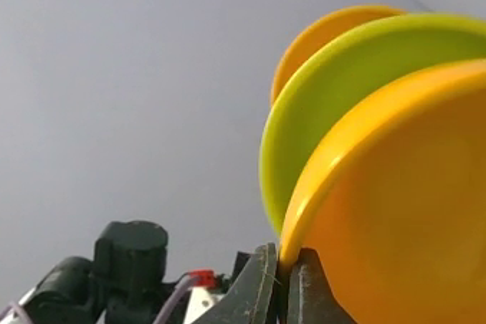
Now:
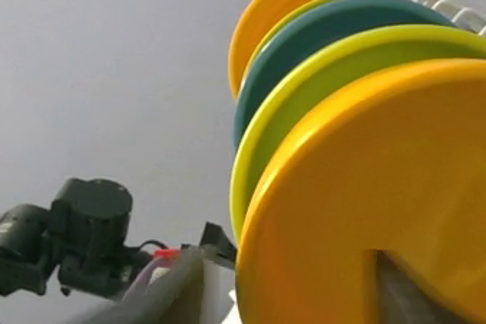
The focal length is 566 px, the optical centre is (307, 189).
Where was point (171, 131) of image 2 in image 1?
[215, 193]
